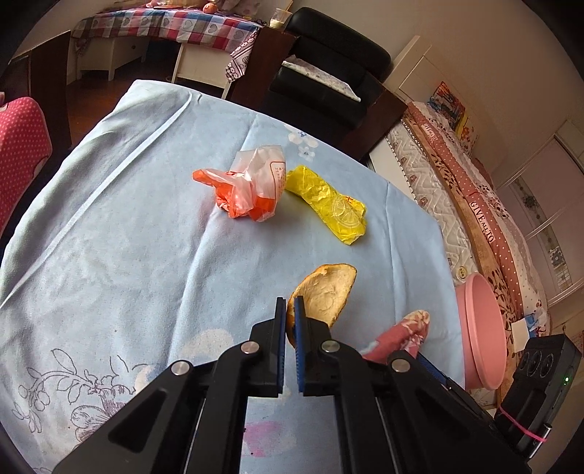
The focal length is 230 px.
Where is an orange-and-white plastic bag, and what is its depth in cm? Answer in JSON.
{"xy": [250, 190], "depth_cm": 15.5}
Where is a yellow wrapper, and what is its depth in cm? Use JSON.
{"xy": [341, 213], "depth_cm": 21.1}
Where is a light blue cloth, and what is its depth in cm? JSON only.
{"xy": [126, 274], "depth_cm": 11.9}
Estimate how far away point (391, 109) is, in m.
1.026
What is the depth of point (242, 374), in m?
0.066
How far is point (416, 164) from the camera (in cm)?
93.8
